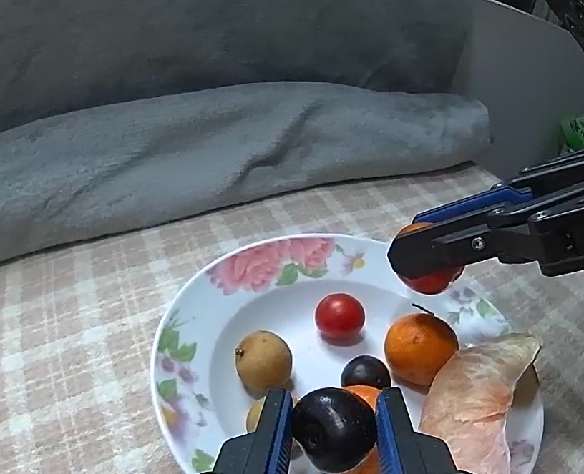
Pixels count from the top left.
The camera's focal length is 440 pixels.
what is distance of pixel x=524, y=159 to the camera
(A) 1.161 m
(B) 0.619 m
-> (B)
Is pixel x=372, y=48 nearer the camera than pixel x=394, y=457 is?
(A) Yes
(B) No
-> (B)
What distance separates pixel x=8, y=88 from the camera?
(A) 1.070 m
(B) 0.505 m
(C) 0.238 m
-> (C)
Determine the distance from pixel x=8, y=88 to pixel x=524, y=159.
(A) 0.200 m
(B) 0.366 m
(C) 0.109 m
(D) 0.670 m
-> (D)
